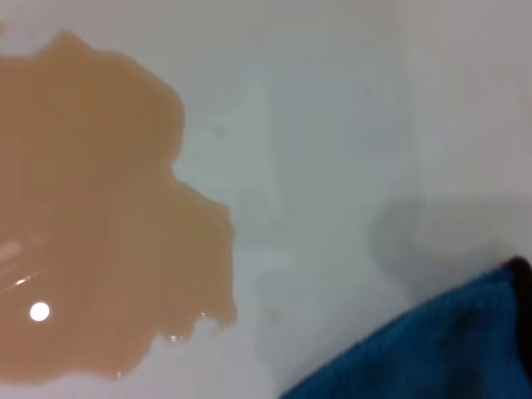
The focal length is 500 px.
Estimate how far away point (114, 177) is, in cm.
18.4
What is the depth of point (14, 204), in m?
0.179
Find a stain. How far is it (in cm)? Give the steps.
Location: (92, 216)
Endpoints: (117, 54), (117, 372)
Span in the image = 372 - 54 = 318 px
Actual span ≈ 11.5 cm
Distance from the camera = focal length · actual span / span in the image = 500 · 11.5 / 318 = 18.1 cm
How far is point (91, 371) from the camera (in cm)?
17.5
